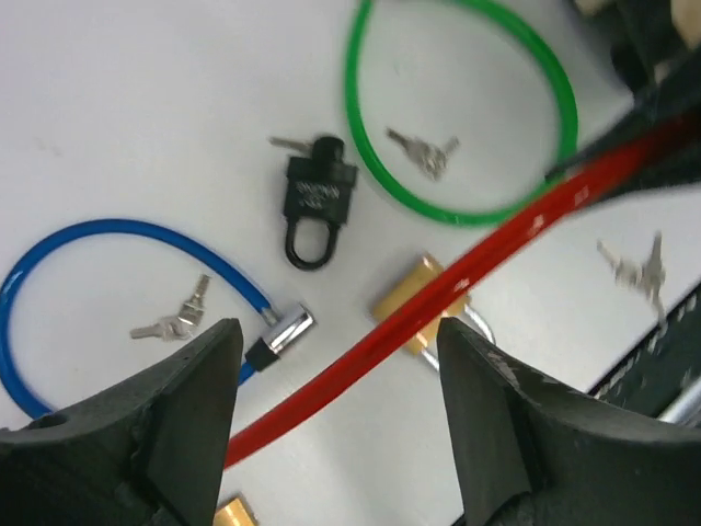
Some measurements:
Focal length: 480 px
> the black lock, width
0.050 m.
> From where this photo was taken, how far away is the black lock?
0.371 m.
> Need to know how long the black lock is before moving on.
0.111 m.
